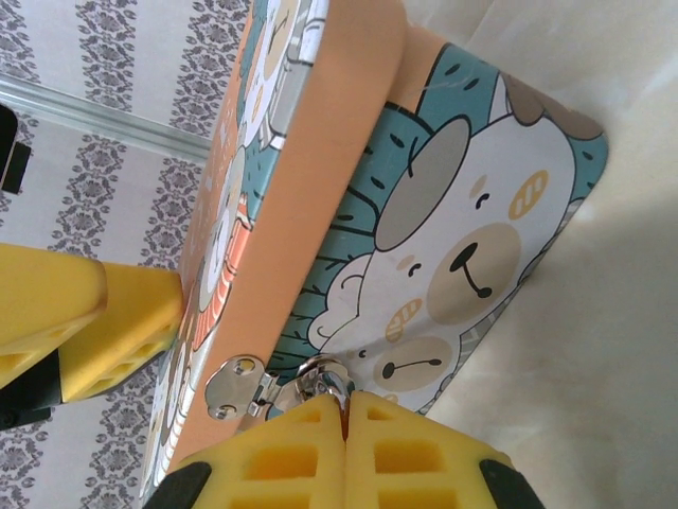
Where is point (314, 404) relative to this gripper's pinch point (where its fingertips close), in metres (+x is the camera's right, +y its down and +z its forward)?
(-0.006, -0.006, -0.009)

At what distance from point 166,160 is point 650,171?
2.649ft

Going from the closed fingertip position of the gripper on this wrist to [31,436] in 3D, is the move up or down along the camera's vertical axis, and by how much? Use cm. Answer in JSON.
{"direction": "down", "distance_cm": 21.9}

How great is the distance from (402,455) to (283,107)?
6.2cm

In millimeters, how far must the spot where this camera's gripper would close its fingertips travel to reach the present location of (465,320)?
41

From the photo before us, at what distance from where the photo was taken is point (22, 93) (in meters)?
0.670

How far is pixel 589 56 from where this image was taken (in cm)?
10.4

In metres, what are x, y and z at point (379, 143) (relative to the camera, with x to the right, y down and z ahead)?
(0.007, -0.021, 0.075)

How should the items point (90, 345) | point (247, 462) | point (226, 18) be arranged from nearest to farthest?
point (247, 462)
point (90, 345)
point (226, 18)

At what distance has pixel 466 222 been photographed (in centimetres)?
9.0

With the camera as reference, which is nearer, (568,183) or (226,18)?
(568,183)

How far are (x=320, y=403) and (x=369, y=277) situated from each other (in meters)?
0.028

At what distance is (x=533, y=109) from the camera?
80 millimetres

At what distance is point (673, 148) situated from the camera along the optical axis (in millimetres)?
82

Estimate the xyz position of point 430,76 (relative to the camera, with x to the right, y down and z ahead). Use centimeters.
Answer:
(1.5, -3.1, 7.0)

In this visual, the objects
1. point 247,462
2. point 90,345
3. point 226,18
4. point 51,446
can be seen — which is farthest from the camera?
point 51,446

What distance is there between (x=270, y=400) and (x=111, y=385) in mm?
89

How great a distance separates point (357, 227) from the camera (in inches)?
3.30

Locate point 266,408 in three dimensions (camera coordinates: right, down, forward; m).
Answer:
(-0.019, 0.039, 0.110)

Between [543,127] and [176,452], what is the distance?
117 millimetres

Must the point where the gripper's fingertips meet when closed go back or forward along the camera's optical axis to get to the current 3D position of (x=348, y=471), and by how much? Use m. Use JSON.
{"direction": "back", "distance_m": 0.032}

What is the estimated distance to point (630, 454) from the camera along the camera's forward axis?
7.7cm

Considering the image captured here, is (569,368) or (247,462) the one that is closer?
(247,462)

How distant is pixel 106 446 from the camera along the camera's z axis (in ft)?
2.054

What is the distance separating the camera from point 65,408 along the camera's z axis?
0.616 metres

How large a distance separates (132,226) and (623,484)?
2.532ft
